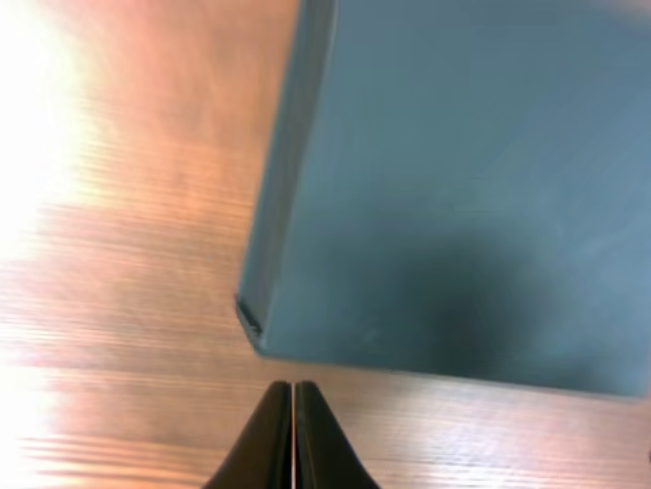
The estimated depth of the spot at 510,106 from the camera is 174 millimetres.
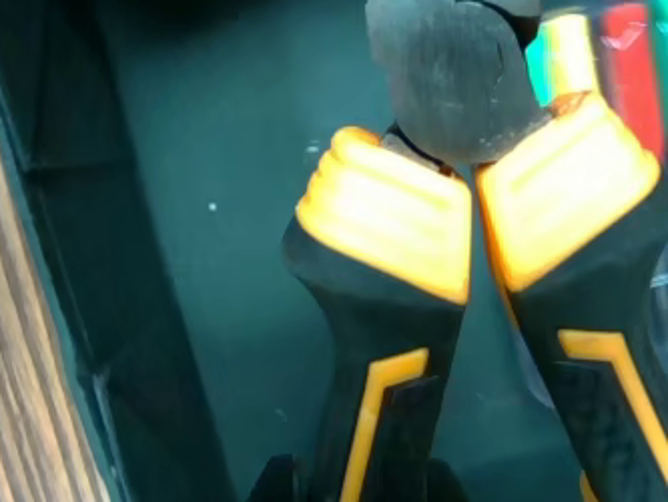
The estimated depth of the spot at 368,410 from the camera is 70 millimetres.
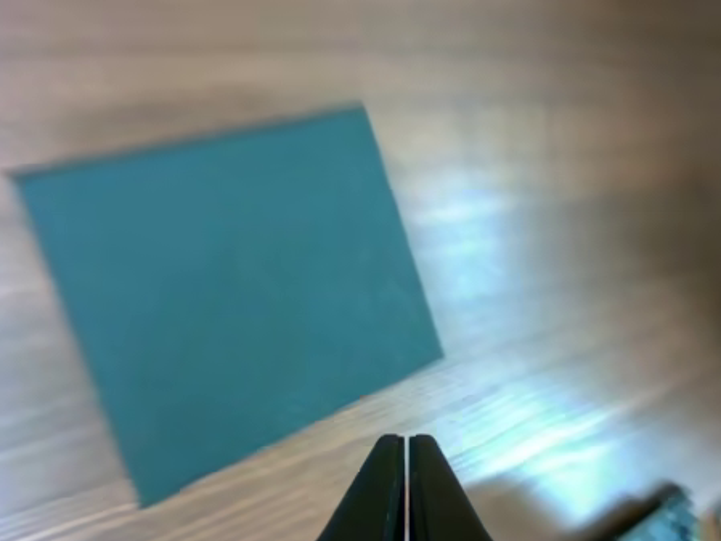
The estimated depth of the spot at 45,44 from the camera is 349 millimetres.
